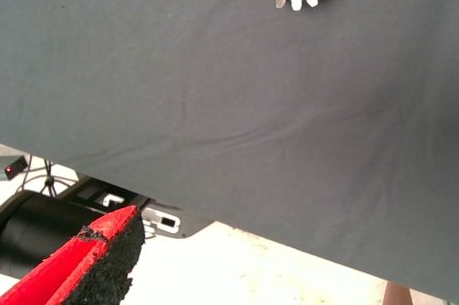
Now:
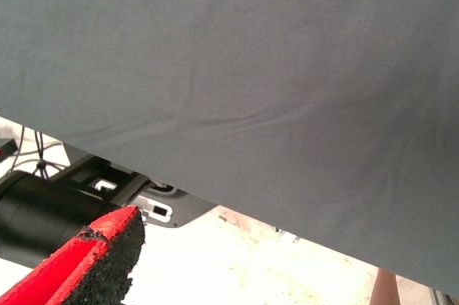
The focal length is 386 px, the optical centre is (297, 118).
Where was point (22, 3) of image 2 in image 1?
[16, 35]
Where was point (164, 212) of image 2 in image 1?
[172, 223]
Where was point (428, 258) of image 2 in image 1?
[427, 266]
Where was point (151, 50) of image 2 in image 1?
[143, 75]
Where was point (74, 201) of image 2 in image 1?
[82, 218]
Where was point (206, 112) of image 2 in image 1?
[200, 132]
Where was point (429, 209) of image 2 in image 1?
[424, 218]
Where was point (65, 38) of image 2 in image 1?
[59, 67]
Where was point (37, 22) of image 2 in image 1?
[32, 53]
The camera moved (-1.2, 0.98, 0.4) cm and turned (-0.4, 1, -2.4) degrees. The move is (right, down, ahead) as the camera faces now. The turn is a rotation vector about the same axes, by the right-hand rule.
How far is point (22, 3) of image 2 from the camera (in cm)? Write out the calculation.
Match in image 1: (16, 35)
Lens distortion: small
Without the rotation = (16, 35) rotated by (0.4, -1, 2.4) degrees = (9, 19)
Parallax in y = 19 − 3 = 16 px
Pixels from centre = 19 − 118 = -99 px
Depth = (focal length × move down − pixels from centre × move ahead) ÷ parallax = (386 × 0.98 − (-99) × 0.4) ÷ 16 = (378.28 − (-39.6)) ÷ 16 = 417.88 ÷ 16 = 26.1 cm
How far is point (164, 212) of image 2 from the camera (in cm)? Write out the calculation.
Match in image 1: (172, 223)
Lens distortion: small
Without the rotation = (172, 223) rotated by (0.4, -1, 2.4) degrees = (160, 215)
Parallax in x = 160 − 164 = -4 px, too small to triangulate
Depth ≈ 108.0 cm
